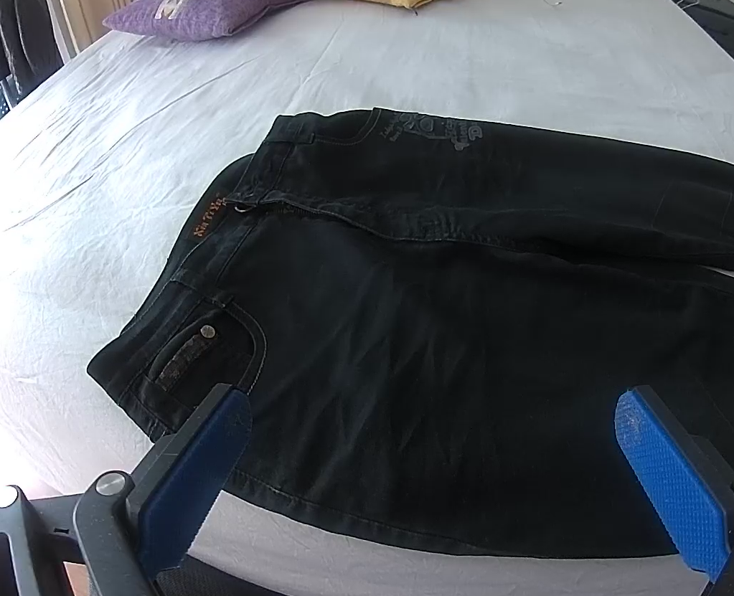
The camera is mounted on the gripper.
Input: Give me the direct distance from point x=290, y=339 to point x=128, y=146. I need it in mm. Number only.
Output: 429
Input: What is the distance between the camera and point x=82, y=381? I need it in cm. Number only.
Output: 31.0
